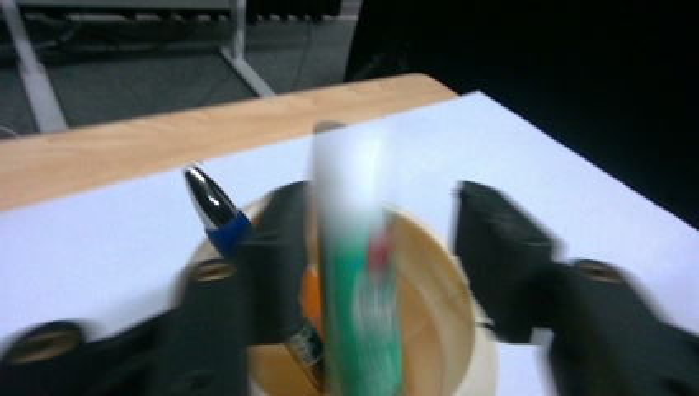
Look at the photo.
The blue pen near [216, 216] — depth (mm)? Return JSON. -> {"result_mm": 83}
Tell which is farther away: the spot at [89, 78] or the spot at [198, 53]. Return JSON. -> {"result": "spot at [198, 53]"}
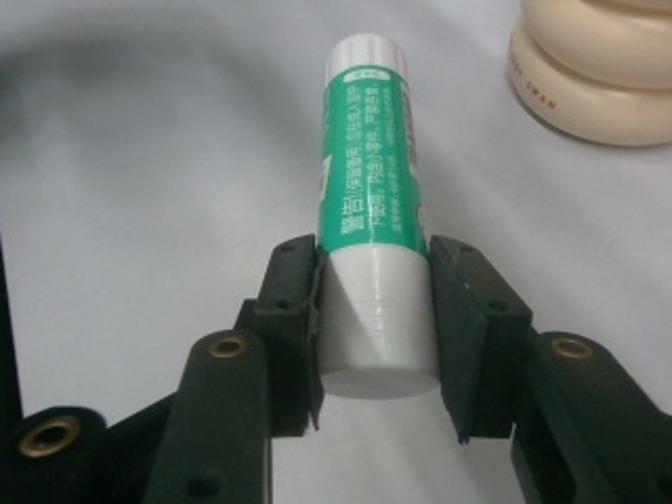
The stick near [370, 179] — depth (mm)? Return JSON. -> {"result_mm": 88}
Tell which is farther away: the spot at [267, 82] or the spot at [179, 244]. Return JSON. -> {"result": "spot at [267, 82]"}
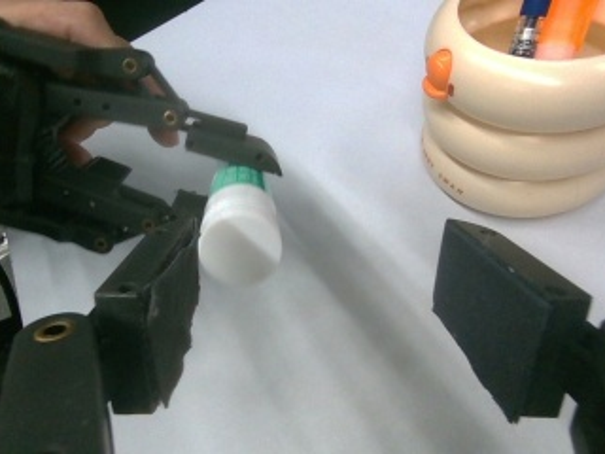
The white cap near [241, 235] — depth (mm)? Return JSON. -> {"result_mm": 153}
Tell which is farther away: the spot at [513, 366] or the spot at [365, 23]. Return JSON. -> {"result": "spot at [365, 23]"}
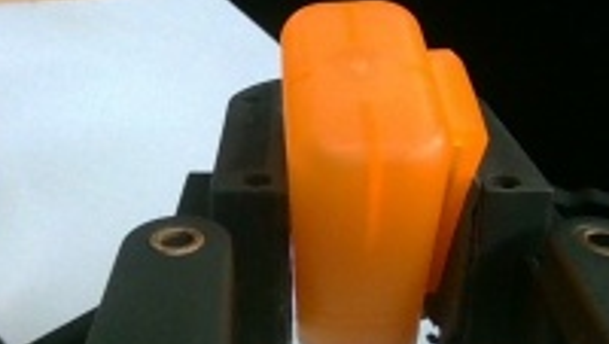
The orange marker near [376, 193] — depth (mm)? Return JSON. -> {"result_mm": 77}
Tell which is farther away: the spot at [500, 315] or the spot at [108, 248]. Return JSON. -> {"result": "spot at [108, 248]"}
